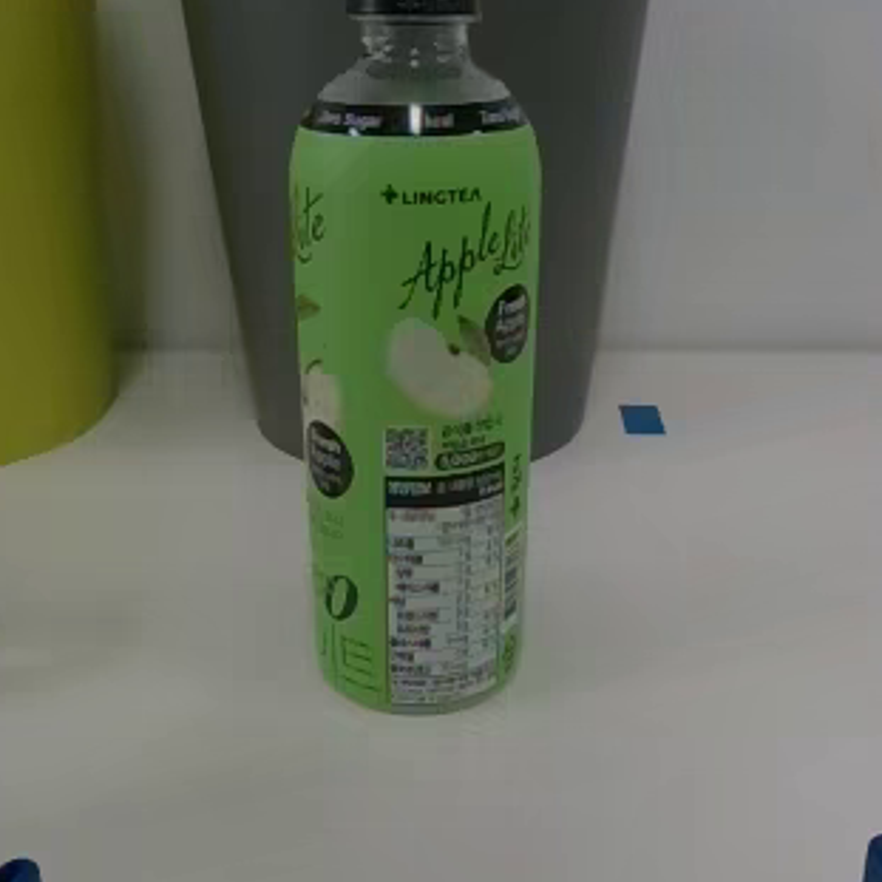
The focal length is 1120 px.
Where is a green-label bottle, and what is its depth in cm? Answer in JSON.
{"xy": [415, 205], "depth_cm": 26.0}
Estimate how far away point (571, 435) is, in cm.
52.3
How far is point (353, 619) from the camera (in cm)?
32.2
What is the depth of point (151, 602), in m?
0.39
